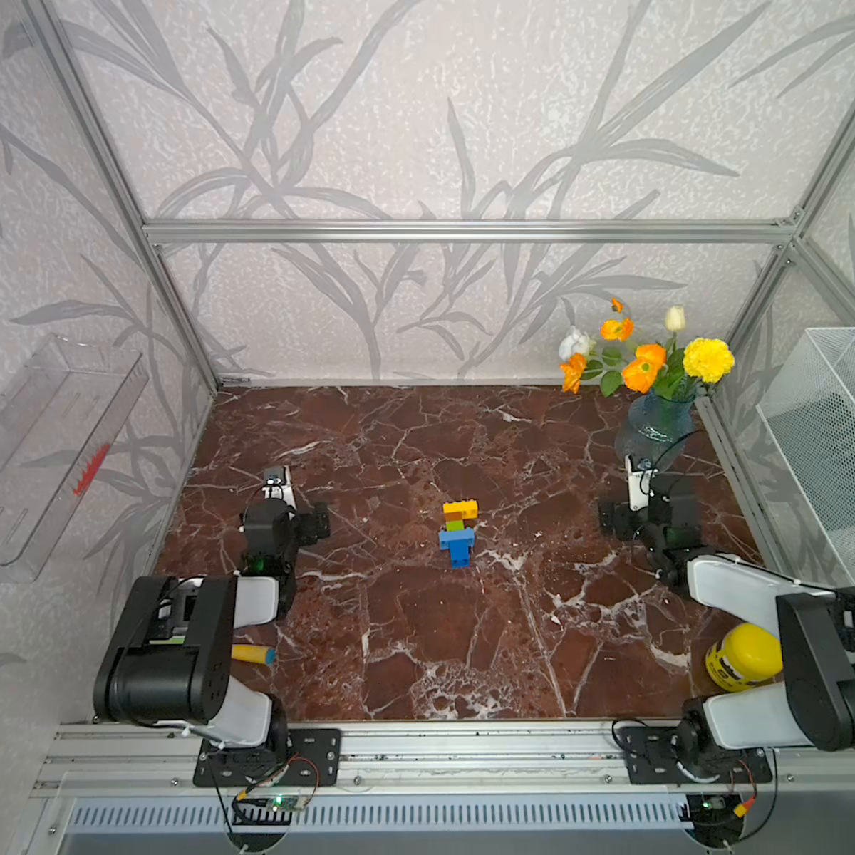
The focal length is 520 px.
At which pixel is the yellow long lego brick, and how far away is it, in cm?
(467, 509), 99.4 cm
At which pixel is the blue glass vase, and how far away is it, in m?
(653, 430), 0.994 m
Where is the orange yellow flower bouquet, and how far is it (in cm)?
(672, 370), 88.9 cm
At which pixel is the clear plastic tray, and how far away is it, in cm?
(2, 491), 68.6 cm
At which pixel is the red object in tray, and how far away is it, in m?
(97, 459), 0.701 m
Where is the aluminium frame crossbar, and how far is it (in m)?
(651, 231), 0.980 m
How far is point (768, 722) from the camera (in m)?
0.547
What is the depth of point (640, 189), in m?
0.930
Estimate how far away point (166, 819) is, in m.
0.710
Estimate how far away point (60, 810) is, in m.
0.713
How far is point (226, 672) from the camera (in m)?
0.488
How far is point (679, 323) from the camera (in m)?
0.945
